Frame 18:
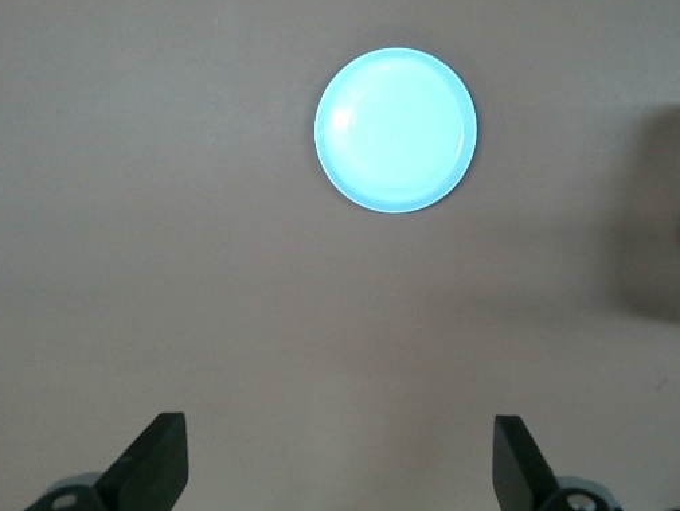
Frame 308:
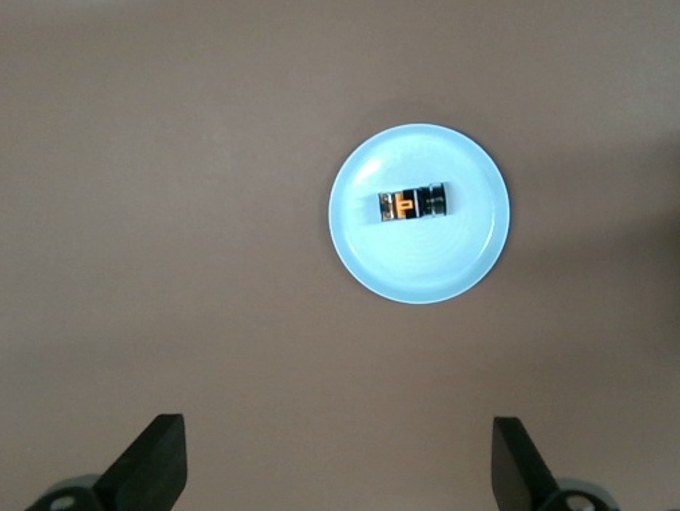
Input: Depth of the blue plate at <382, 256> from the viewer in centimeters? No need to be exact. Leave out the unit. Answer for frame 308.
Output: 55
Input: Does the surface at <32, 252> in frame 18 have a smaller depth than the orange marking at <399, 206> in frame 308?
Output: no
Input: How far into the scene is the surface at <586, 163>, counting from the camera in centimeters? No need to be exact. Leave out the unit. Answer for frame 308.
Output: 51
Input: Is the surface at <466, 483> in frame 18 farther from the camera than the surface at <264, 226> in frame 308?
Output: yes
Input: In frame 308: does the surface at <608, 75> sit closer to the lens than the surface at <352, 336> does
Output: yes
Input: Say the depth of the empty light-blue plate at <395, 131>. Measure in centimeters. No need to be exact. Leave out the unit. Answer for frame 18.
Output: 60
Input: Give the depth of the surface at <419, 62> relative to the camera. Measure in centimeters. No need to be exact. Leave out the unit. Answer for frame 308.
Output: 52
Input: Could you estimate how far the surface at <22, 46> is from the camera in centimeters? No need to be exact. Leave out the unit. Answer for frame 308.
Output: 59
